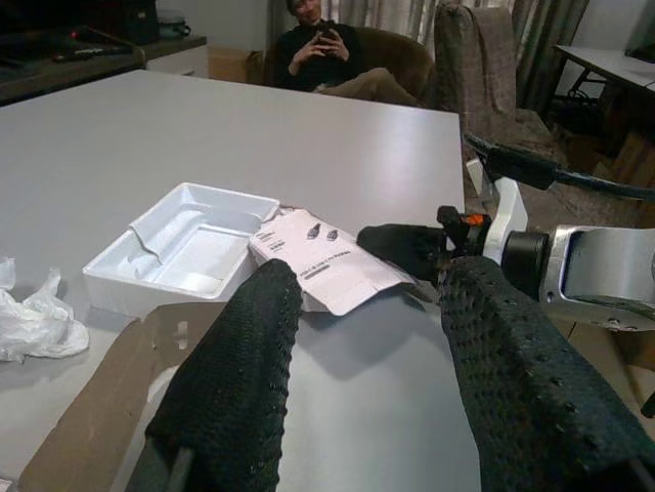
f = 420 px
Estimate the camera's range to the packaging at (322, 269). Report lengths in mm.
Looks like 288 millimeters.
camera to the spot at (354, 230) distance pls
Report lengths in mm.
Estimated at 396 millimeters.
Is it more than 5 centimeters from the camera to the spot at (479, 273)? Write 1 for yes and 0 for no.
1
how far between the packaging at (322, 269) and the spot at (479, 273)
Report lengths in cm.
approx 20.7 centimeters
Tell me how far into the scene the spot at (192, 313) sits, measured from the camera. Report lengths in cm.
Maybe 22.7 centimeters.
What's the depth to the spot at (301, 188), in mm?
I'd estimate 462 millimeters.
